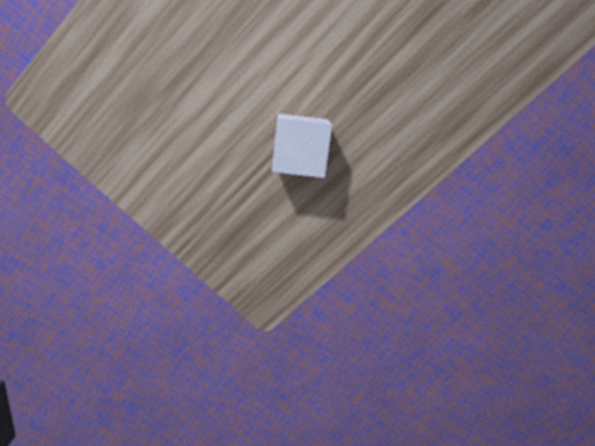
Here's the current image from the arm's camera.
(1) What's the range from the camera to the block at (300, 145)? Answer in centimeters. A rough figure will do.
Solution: approximately 24 centimeters
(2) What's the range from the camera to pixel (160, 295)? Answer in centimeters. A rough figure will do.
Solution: approximately 30 centimeters
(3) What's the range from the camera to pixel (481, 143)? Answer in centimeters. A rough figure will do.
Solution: approximately 27 centimeters
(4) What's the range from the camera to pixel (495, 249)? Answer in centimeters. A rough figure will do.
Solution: approximately 29 centimeters
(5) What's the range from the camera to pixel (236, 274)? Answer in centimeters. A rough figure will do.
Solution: approximately 29 centimeters
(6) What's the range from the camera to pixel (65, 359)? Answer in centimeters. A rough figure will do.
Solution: approximately 31 centimeters
